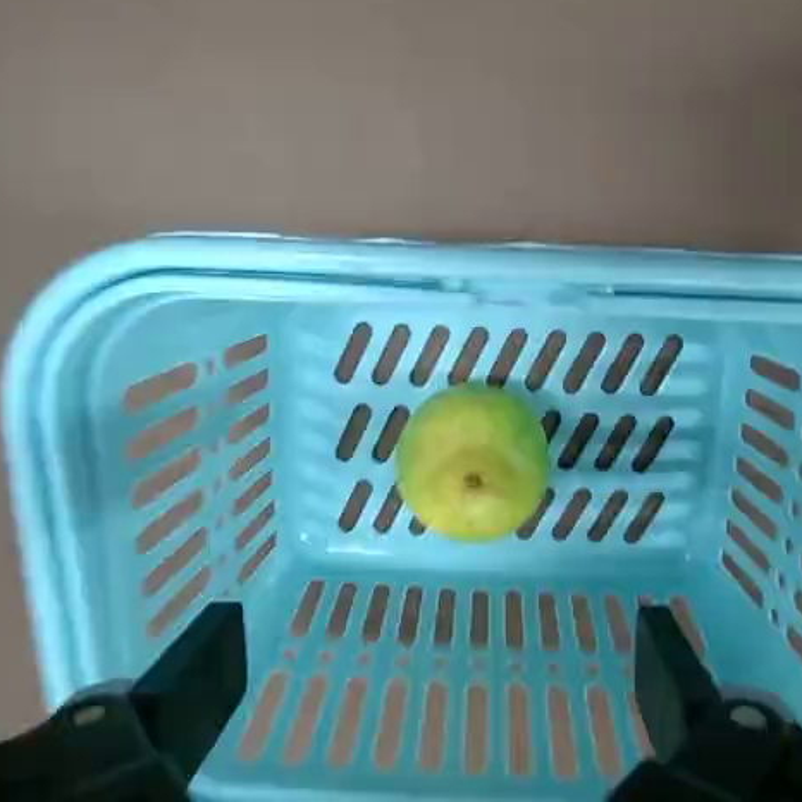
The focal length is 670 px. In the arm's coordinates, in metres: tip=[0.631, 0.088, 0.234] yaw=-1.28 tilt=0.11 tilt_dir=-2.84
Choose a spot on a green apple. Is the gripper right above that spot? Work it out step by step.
Green apple: pixel (472, 460)
Spot straight below the gripper: (468, 418)
Error right in the picture ≈ 0.002 m
Error up in the picture ≈ -0.020 m
Picture right, in the arm's axes = (cos(yaw), sin(yaw)) = (cos(-1.28), sin(-1.28)) = (0.287, -0.958)
Picture up, in the arm's axes = (-sin(yaw), cos(yaw)) = (0.958, 0.287)
Move = error right × picture right + error up × picture up = 0.002 × (0.287, -0.958) + (-0.020) × (0.958, 0.287) = (-0.019, -0.008) m
New position = tip + move = (0.631, 0.088) + (-0.019, -0.008) = (0.612, 0.080) m
Length of the move = √((-0.019)² + (-0.008)²) = 0.021 m
Lined up (within 0.02 m)? 0.021 ≥ 0.02, so no
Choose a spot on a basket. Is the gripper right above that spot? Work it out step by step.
Basket: pixel (477, 265)
Spot straight below the gripper: (468, 418)
Error right in the picture ≈ 0.007 m
Error up in the picture ≈ 0.077 m
Picture right, in the arm's axes = (cos(yaw), sin(yaw)) = (cos(-1.28), sin(-1.28)) = (0.287, -0.958)
Picture up, in the arm's axes = (-sin(yaw), cos(yaw)) = (0.958, 0.287)
Move = error right × picture right + error up × picture up = 0.007 × (0.287, -0.958) + 0.077 × (0.958, 0.287) = (0.076, 0.015) m
New position = tip + move = (0.631, 0.088) + (0.076, 0.015) = (0.707, 0.103) m
Length of the move = √(0.076² + 0.015²) = 0.077 m
Lined up (within 0.02 m)? 0.077 ≥ 0.02, so no
